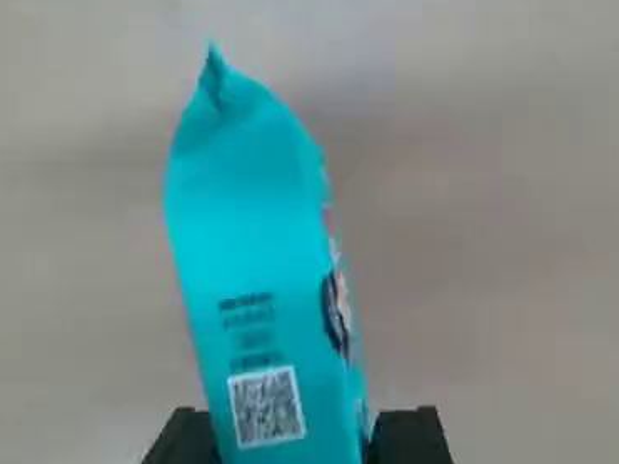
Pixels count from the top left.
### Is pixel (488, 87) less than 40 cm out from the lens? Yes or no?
Yes.

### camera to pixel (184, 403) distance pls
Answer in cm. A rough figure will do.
28 cm.

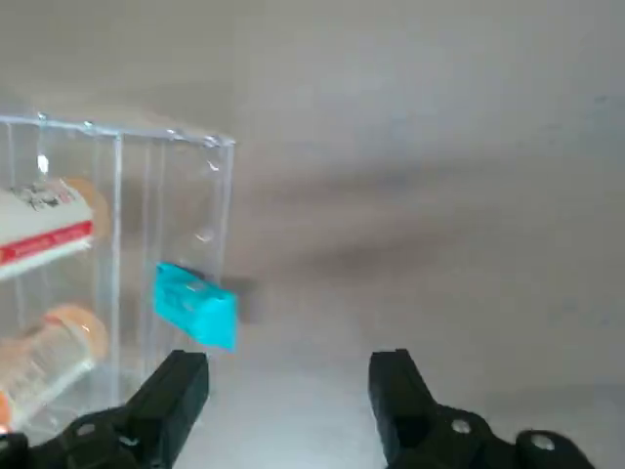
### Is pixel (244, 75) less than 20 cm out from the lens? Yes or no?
No.

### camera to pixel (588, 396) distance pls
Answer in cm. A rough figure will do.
41 cm.

